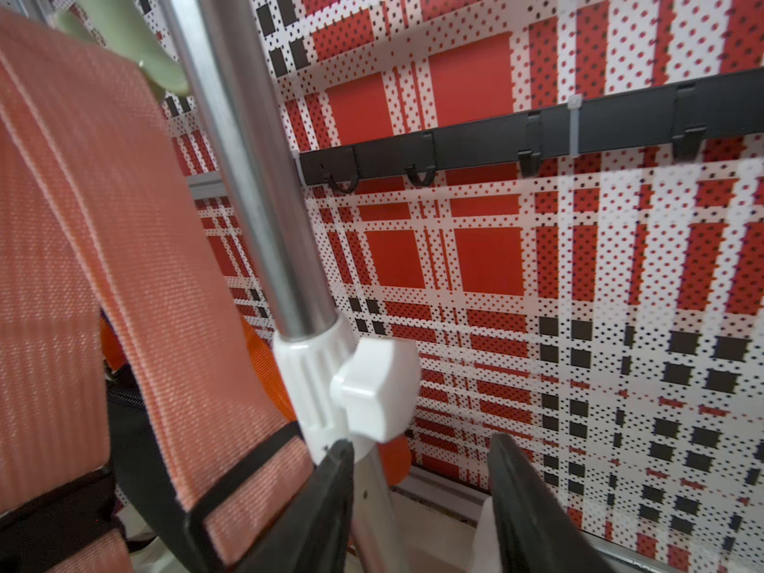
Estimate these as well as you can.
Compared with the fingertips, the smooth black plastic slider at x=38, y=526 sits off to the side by 17.6 centimeters to the left.
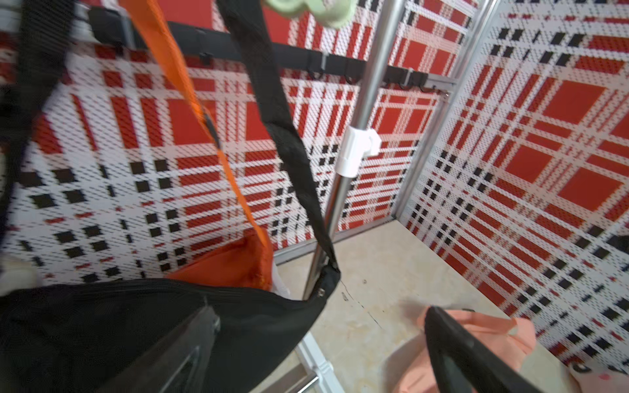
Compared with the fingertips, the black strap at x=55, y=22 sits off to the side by 24.7 centimeters to the left.
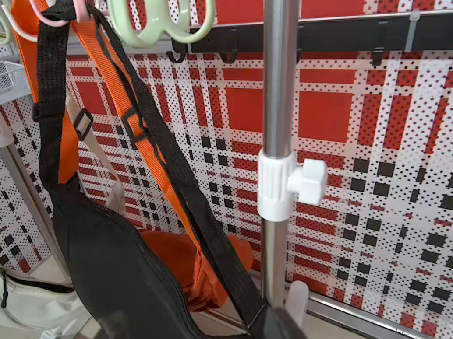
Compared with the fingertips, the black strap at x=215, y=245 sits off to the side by 1.8 centimeters to the right.
